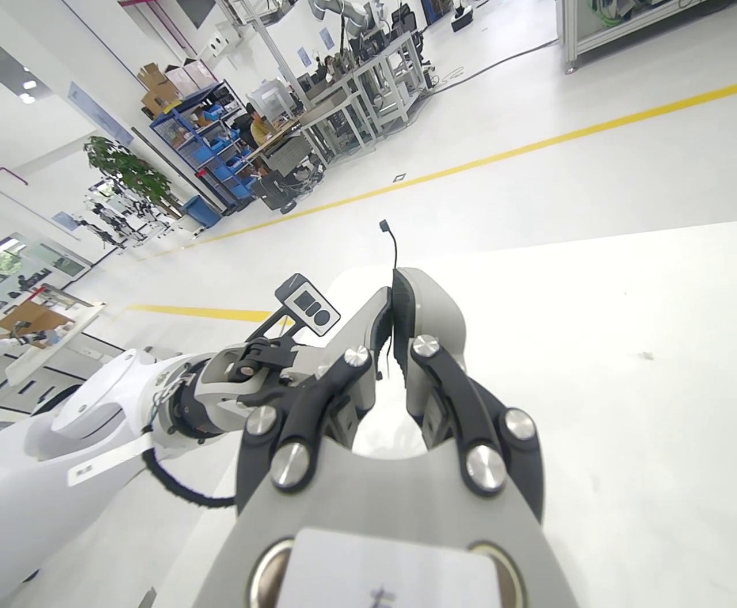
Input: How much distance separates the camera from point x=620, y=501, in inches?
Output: Estimated at 8.0 inches.
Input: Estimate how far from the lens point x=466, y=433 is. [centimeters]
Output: I'd estimate 6.4 centimeters.
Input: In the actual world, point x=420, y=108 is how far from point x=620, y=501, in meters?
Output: I'd say 4.334 meters.
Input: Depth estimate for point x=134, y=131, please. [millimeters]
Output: About 3978 millimeters from the camera.
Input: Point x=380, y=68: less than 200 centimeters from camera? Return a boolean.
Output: false
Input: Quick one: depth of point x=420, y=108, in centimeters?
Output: It's roughly 361.6 centimeters from the lens.
